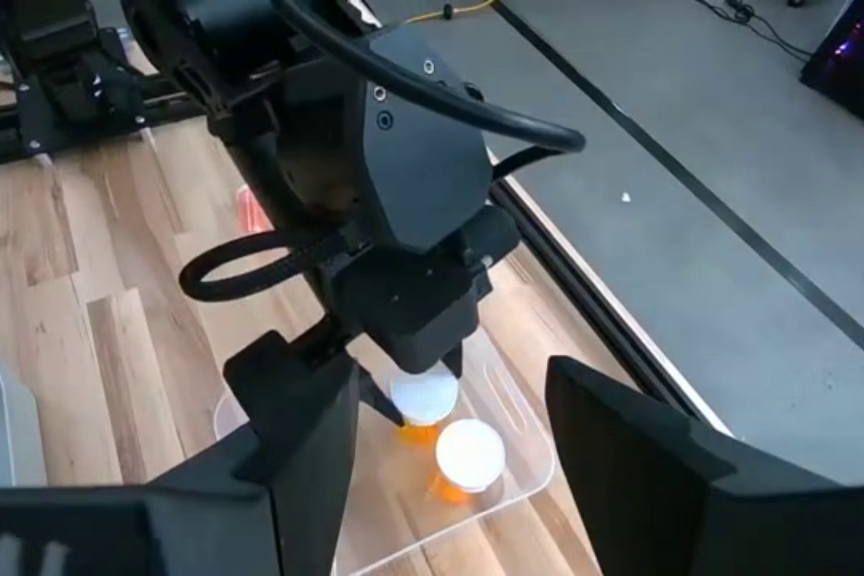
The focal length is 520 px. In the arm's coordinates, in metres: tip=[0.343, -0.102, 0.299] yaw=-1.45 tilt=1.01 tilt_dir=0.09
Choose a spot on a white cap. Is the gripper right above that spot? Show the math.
White cap: at (469, 447)
Spot straight below the gripper: below the picture
Gap right in the picture: about 0.039 m
Gap up in the picture: about 0.071 m
Picture right, in the arm's axes = (cos(yaw), sin(yaw)) = (cos(-1.45), sin(-1.45)) = (0.121, -0.993)
Picture up, in the arm's axes = (-sin(yaw), cos(yaw)) = (0.993, 0.121)
Move = gap right * picture right + gap up * picture up = 0.039 * (0.121, -0.993) + 0.071 * (0.993, 0.121) = (0.075, -0.030) m
Goal = tip + move = (0.343, -0.102) + (0.075, -0.030) = (0.418, -0.132) m
Distance to move = sqrt(0.075^2 + (-0.030)^2) = 0.081 m
Lined up (within 0.02 m)? 0.081 >= 0.02, so no
